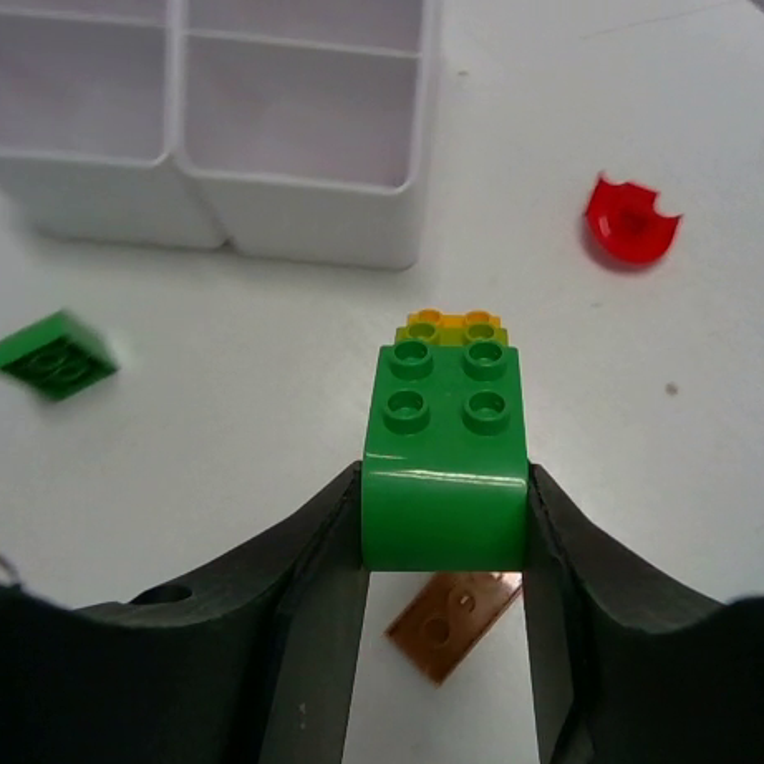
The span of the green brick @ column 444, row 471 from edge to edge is 32mm.
